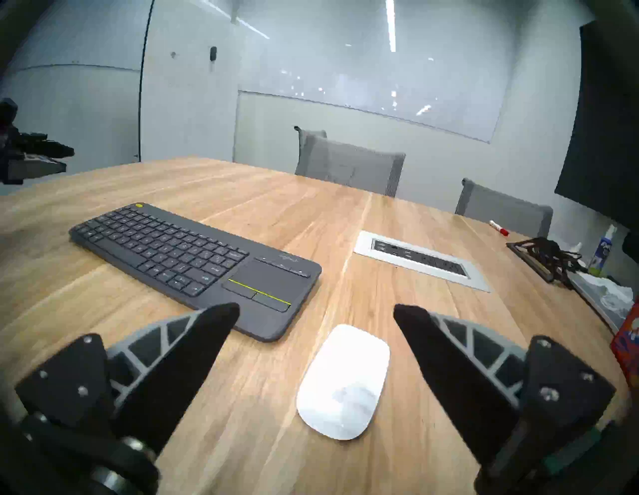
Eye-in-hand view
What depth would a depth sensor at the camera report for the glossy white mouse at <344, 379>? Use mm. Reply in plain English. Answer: Relative to the camera, the glossy white mouse at <344, 379> sits at a depth of 177 mm.
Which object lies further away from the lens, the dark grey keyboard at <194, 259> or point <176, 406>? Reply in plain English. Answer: Between point <176, 406> and the dark grey keyboard at <194, 259>, the one that lies farther from the camera is the dark grey keyboard at <194, 259>.
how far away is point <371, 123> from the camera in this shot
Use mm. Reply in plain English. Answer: The camera sees point <371, 123> at a depth of 2459 mm.
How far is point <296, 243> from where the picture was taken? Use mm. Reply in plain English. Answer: Along the camera's viewing axis, point <296, 243> is 416 mm out.
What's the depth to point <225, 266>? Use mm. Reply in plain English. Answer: From the lens, point <225, 266> is about 281 mm away.
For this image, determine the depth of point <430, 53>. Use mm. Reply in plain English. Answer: In this image, the depth of point <430, 53> is roughly 2057 mm.
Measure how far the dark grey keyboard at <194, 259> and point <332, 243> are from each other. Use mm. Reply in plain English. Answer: The direct distance between the dark grey keyboard at <194, 259> and point <332, 243> works out to 240 mm.
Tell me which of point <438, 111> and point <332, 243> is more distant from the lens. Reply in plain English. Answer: Comparing how far point <438, 111> and point <332, 243> are from the camera, the farther is point <438, 111>.
